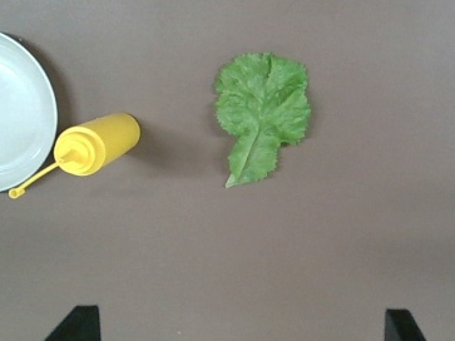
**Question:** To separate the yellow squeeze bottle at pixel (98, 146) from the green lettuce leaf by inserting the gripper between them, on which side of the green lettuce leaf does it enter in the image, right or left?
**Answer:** Left

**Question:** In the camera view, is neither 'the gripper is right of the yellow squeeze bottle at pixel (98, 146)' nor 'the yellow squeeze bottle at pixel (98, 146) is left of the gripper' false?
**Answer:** Yes

